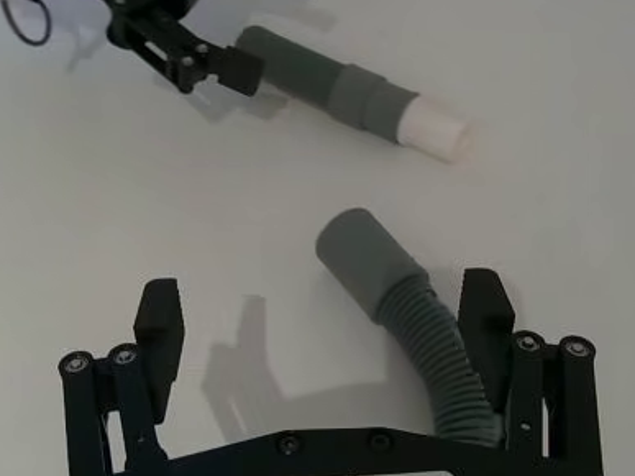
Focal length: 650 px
Has pixel <132, 207> got more than 0.6 m of space between it and the camera?
No
Give an estimate of the distance between pixel <132, 207> and pixel <320, 452>.
About 0.205 m
How much greater is the camera distance to pixel <153, 109> than to pixel <320, 452>?
About 0.213 m
the depth at pixel <117, 263>?
About 0.278 m
Work out how far pixel <176, 141> is from the camera's viewpoint.
About 0.314 m
